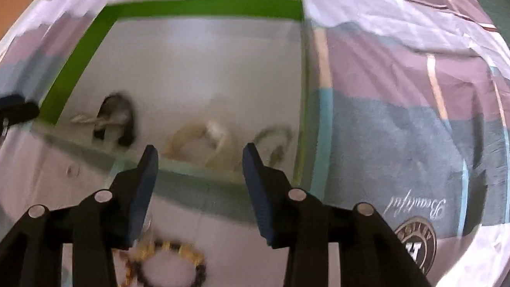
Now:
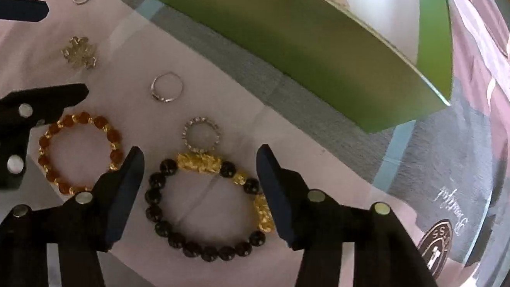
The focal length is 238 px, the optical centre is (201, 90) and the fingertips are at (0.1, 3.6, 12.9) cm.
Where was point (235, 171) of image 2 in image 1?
[179, 248]
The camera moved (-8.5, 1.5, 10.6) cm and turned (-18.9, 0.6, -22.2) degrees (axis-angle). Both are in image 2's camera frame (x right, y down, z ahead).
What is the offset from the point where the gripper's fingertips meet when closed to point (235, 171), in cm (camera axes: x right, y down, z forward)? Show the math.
Same point in image 1: (179, 248)
Lens distortion: too large to triangulate
Depth ≈ 12.8 cm
Right of the camera ≈ 1.9 cm
Down from the camera ≈ 4.6 cm
Offset = (right, down, depth) - fingertips = (1.9, 4.6, 12.8) - (0.1, 3.6, 12.9) = (1.8, 1.0, -0.1) cm
Is that point where the fingertips would close? yes
